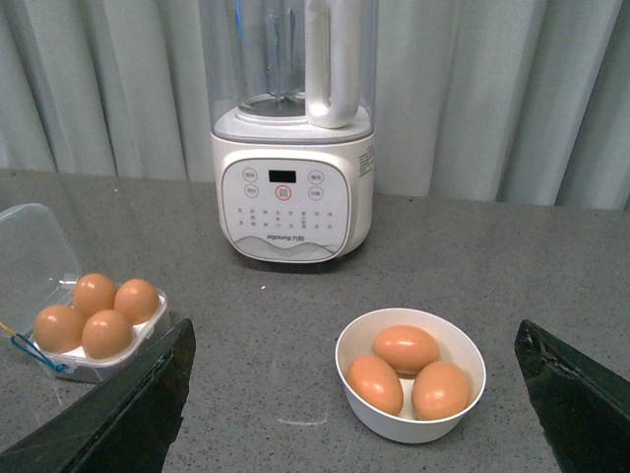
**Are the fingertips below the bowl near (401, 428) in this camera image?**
No

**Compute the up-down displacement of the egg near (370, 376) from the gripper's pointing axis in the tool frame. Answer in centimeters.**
Down 18 centimeters

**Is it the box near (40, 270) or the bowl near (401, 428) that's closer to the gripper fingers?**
The bowl

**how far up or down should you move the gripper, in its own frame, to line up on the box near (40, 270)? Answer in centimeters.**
Down 15 centimeters

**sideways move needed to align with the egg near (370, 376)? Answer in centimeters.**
Right 4 centimeters

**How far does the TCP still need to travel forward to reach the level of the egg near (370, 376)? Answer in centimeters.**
Approximately 14 centimeters

